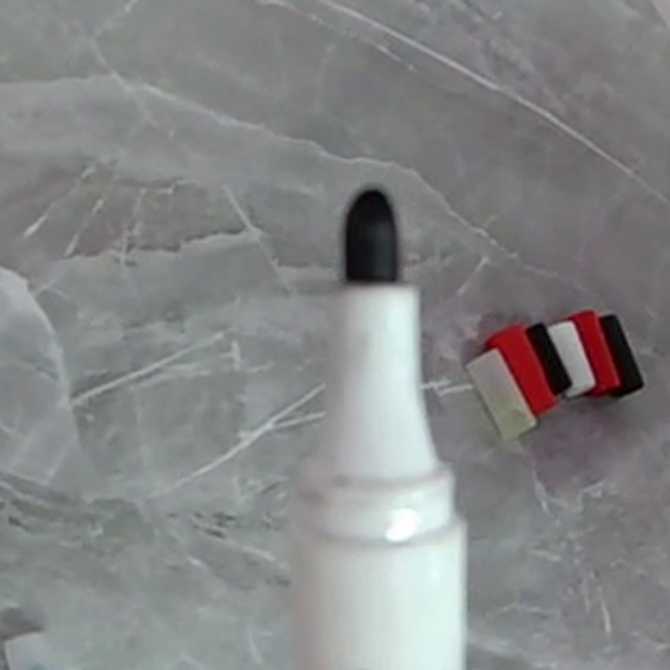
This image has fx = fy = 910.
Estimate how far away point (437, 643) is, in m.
0.070
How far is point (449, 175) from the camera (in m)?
0.419
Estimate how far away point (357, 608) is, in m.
0.068
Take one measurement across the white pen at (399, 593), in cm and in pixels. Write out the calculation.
Physical size ≈ 1.4 cm
Endpoints: (295, 593), (464, 593)
Size in the image = 464 − 295 = 169 px
